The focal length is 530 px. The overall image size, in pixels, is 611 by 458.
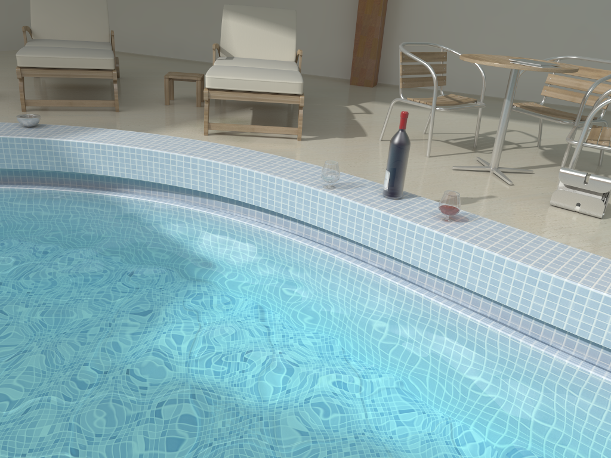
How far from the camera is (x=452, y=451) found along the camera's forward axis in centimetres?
163

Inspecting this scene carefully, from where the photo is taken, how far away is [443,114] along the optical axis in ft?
17.5

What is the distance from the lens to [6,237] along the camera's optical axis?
2.72 metres

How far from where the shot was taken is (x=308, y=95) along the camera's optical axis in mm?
5784

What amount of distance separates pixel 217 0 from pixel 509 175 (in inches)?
206

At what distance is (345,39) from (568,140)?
4.41 metres

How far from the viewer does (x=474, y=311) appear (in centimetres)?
240

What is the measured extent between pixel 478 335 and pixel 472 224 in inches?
20.6

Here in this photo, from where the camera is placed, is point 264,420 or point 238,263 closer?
point 264,420

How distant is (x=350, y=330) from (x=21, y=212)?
2.05 meters

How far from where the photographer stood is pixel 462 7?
20.7ft

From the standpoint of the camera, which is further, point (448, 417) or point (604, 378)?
point (604, 378)

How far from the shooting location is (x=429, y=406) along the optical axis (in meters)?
1.81

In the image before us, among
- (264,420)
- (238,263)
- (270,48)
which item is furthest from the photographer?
(270,48)

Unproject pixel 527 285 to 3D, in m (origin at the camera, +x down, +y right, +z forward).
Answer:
(0.23, 0.89, 2.12)

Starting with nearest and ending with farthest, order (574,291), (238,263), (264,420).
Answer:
(264,420) < (574,291) < (238,263)

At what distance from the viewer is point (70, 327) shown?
6.76 ft

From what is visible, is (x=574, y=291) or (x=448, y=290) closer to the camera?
(x=574, y=291)

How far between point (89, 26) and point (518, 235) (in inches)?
185

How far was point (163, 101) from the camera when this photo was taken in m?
4.90

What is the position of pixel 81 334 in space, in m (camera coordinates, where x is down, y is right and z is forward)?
(0.40, -0.86, 2.02)

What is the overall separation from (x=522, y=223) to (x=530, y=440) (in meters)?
1.32

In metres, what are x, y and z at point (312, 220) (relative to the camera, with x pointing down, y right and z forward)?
(-0.05, 0.04, 2.82)
